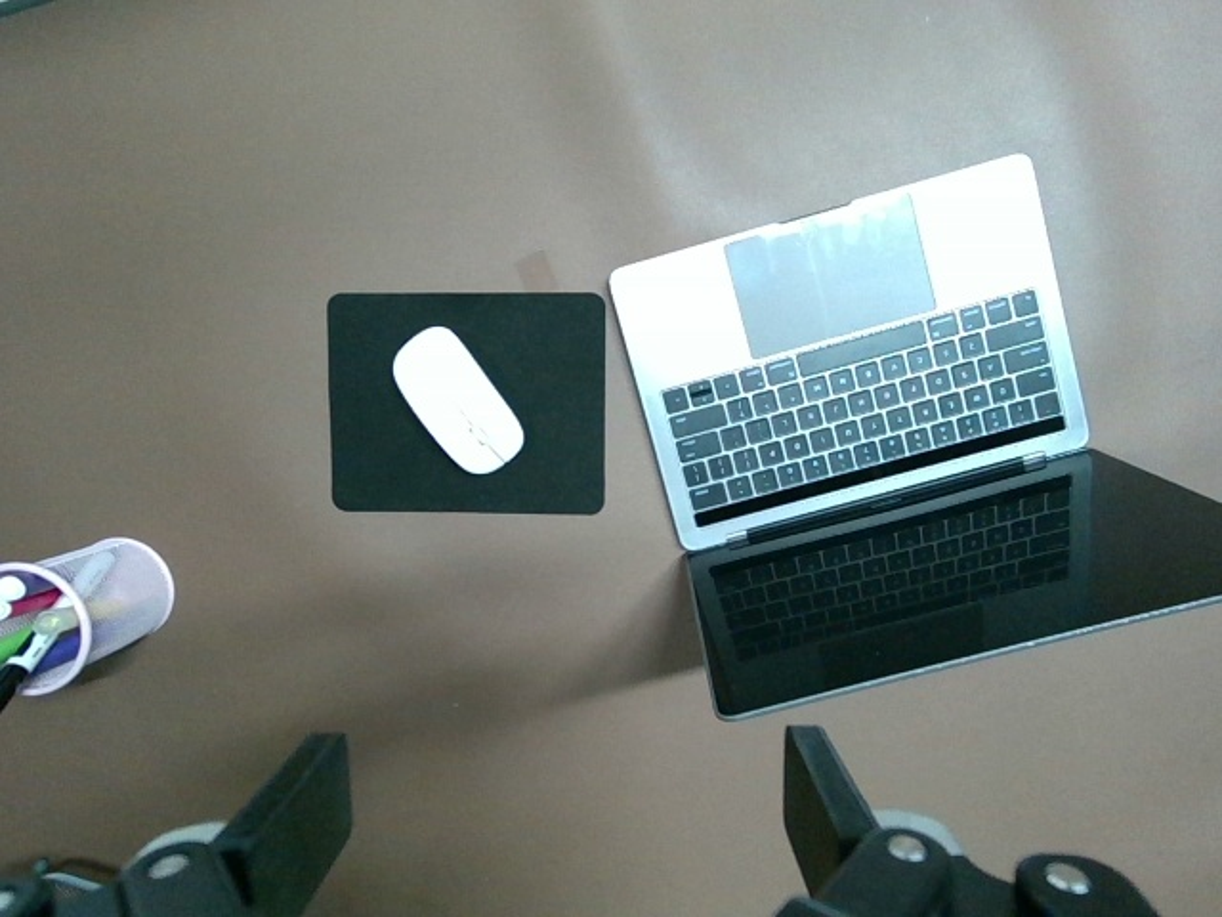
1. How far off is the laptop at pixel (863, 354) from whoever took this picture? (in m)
0.522 meters
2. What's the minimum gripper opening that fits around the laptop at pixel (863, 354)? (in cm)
21.2 centimeters
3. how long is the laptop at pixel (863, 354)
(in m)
0.301 meters
